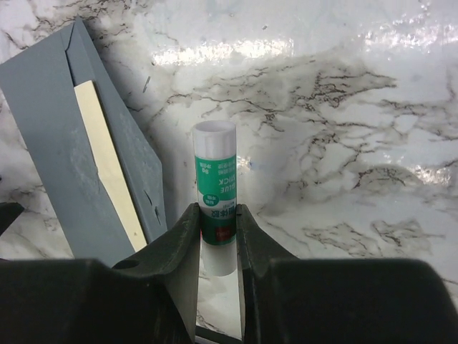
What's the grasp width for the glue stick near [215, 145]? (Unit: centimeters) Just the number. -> 1.7
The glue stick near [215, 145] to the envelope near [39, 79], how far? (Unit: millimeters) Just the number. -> 199
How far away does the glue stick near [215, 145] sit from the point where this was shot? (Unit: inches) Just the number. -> 4.6
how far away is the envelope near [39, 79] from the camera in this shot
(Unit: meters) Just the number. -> 0.228
